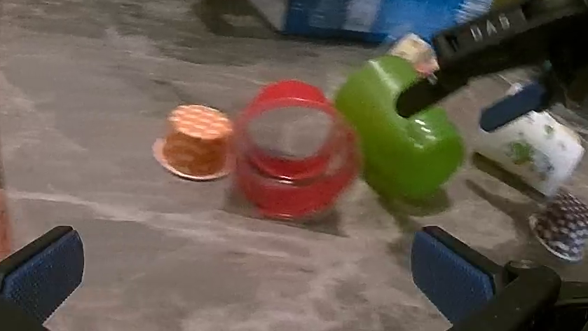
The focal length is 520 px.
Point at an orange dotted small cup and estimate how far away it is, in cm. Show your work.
Position in the image: (193, 151)
Endpoints: (192, 179), (194, 104)
Span in the image = sqrt((194 - 192)^2 + (179 - 104)^2) = 75 px
True span ≈ 4.6 cm
Distance = focal length * true span / span in the image = 520 * 4.6 / 75 = 31.9 cm
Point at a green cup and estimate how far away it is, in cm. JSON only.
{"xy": [411, 157], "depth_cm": 31.5}
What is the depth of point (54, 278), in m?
0.11
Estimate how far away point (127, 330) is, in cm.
20.7
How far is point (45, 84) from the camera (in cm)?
36.0
